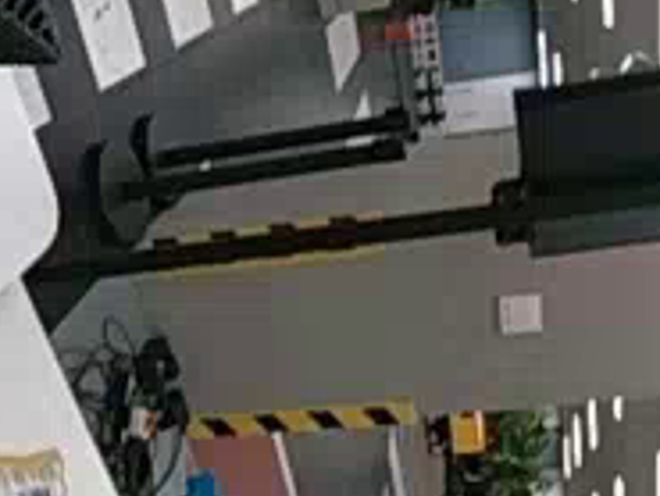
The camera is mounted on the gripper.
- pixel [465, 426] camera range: 10.12 m
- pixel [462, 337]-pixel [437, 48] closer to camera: pixel [462, 337]
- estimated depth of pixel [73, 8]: 2.29 m
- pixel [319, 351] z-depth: 2.47 m
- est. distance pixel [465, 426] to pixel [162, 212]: 8.11 m
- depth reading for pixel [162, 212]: 2.78 m
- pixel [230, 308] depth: 2.47 m
